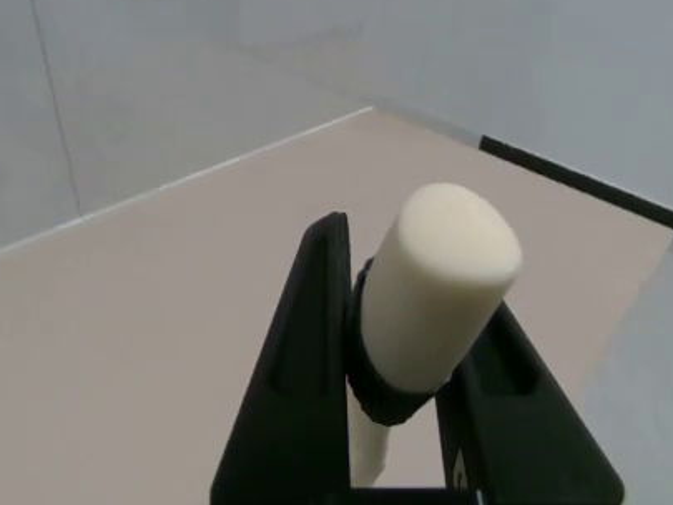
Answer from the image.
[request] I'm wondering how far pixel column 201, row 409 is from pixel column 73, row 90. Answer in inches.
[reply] 12.8 inches or so.
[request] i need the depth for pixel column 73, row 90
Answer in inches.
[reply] Somewhere near 20.6 inches.
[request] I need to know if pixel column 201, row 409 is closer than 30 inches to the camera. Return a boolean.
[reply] true
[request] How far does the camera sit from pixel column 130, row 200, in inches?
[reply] The depth is 25.3 inches.
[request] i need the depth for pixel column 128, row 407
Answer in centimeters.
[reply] Its depth is about 45.2 centimeters.
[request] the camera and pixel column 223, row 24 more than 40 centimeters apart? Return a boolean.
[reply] true
